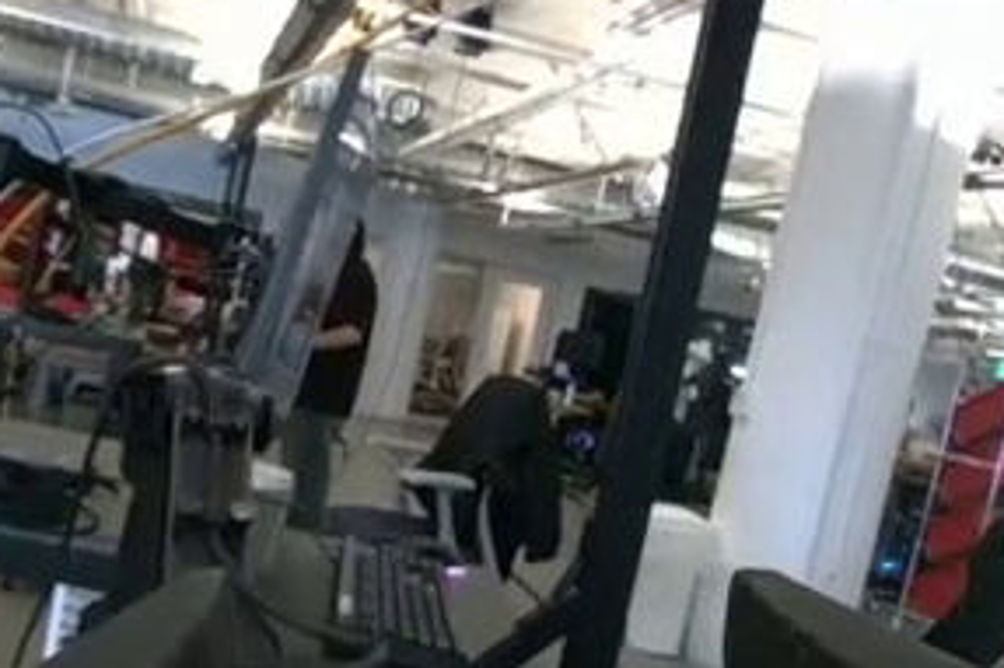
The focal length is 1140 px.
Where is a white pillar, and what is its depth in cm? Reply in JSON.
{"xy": [897, 113], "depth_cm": 399.8}
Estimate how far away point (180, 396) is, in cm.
59.3
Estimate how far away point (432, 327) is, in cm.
539.3
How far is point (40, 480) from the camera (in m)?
1.196
